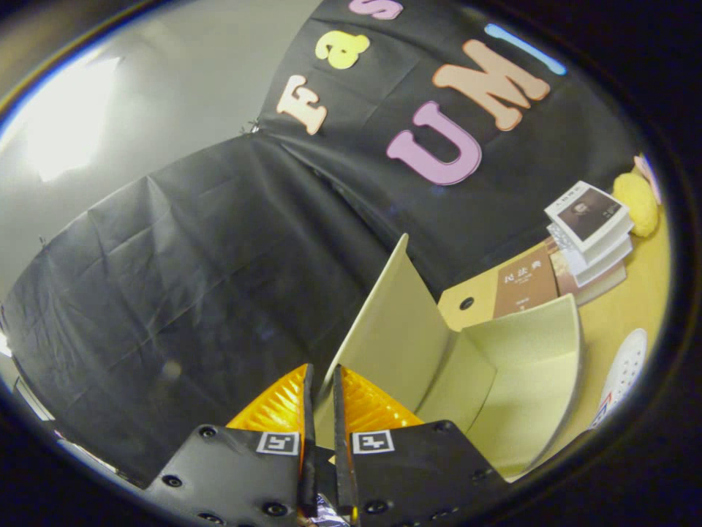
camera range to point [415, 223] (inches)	41.5
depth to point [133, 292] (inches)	22.4
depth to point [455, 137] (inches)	28.4
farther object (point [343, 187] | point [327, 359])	point [343, 187]
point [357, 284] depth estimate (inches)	36.7
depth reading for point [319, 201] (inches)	41.6
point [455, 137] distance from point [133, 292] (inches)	52.4
